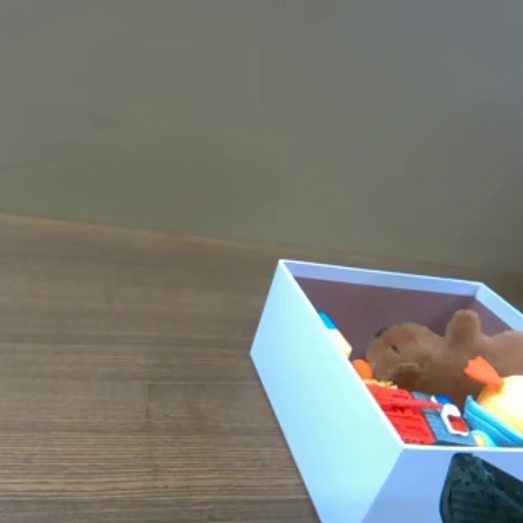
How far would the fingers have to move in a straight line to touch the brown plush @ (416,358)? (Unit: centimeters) Distance is 31.9 centimeters.
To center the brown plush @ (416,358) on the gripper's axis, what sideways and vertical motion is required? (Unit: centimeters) Go 15.8 centimeters right and 13.3 centimeters down.
